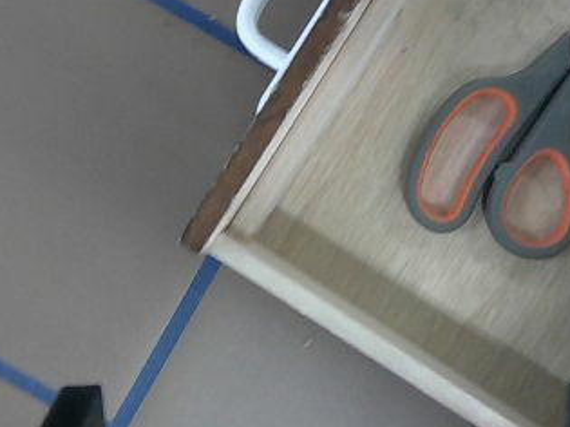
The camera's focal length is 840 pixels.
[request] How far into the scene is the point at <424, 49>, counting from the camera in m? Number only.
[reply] 0.356
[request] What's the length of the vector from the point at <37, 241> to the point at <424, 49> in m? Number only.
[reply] 0.256
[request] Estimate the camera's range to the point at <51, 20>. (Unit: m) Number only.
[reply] 0.481
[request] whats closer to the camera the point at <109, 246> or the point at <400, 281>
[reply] point at <400, 281>
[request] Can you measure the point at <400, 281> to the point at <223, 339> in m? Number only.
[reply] 0.161
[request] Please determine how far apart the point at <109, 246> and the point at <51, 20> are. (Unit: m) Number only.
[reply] 0.136
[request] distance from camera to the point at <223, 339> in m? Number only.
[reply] 0.489
